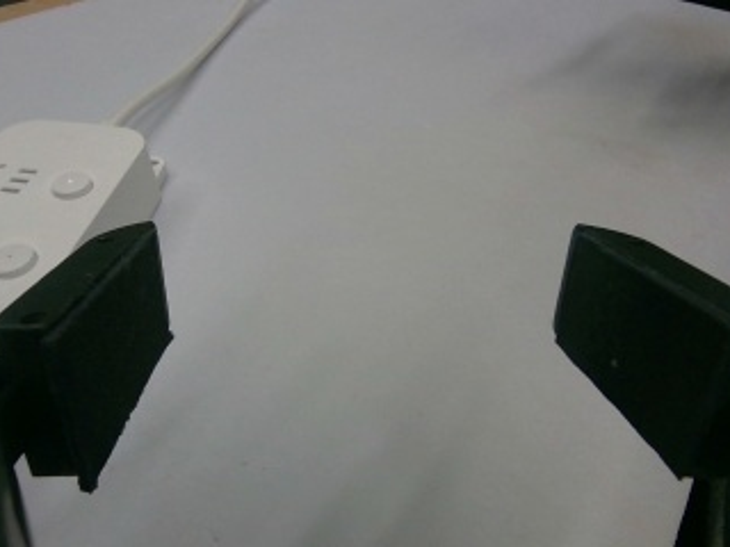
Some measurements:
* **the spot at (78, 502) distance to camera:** 134mm.
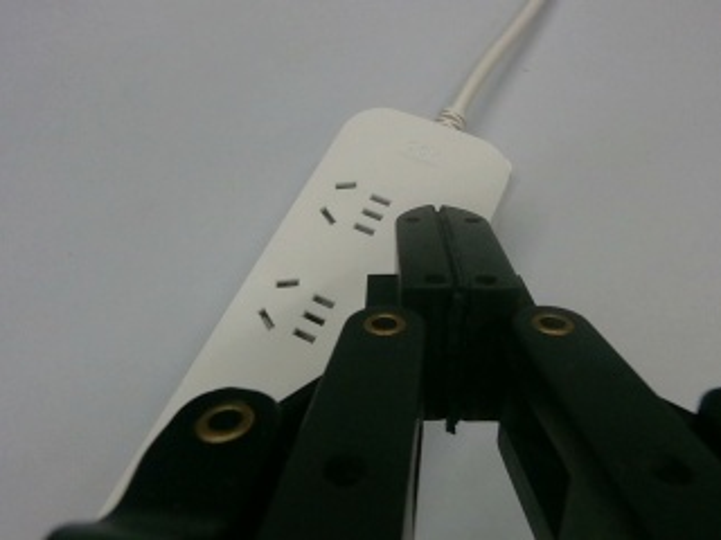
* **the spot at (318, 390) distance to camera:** 64mm.
